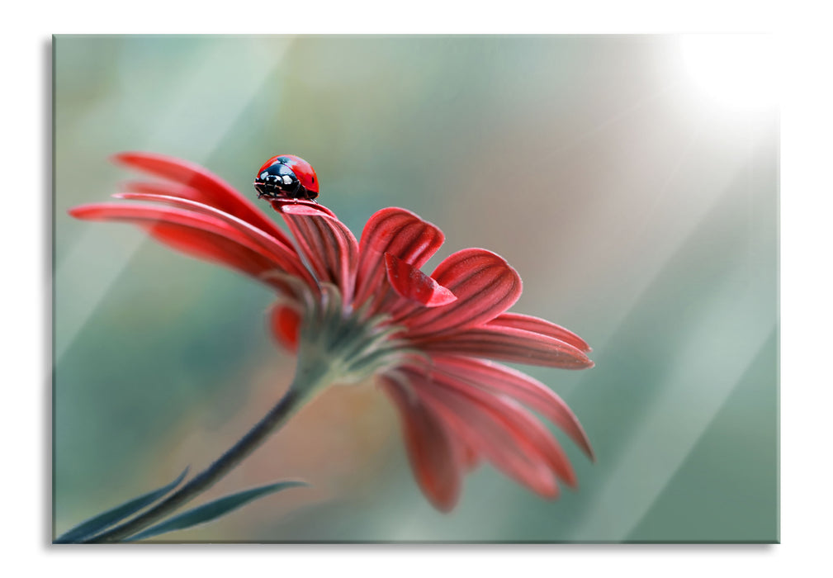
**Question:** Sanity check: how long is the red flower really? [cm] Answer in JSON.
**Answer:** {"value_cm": 5.4}

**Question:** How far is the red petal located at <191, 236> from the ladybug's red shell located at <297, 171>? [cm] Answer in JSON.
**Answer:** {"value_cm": 1.5}

